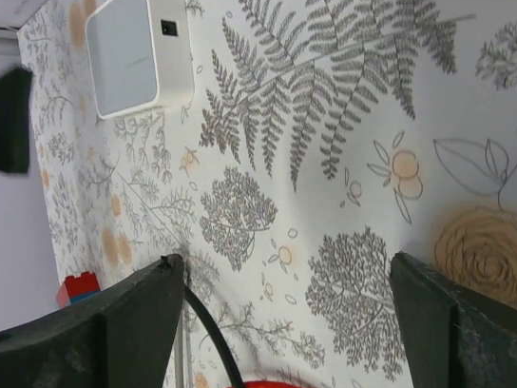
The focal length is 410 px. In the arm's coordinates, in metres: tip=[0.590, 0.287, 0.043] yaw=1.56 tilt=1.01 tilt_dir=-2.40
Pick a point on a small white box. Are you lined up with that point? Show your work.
Small white box: at (138, 35)
Spot straight below the gripper: (348, 243)
Offset right in the image ≈ -0.134 m
Offset up in the image ≈ 0.101 m
Image right, in the arm's axes = (cos(yaw), sin(yaw)) = (cos(1.56), sin(1.56)) = (0.011, 1.000)
Image up, in the arm's axes = (-sin(yaw), cos(yaw)) = (-1.000, 0.011)
Move = offset right * image right + offset up * image up = -0.134 * (0.011, 1.000) + 0.101 * (-1.000, 0.011) = (-0.102, -0.133) m
New position = tip + move = (0.590, 0.287) + (-0.102, -0.133) = (0.488, 0.154) m
Length of the move = sqrt((-0.102)^2 + (-0.133)^2) = 0.168 m
Lined up (within 0.02 m)? 0.168 >= 0.02, so no
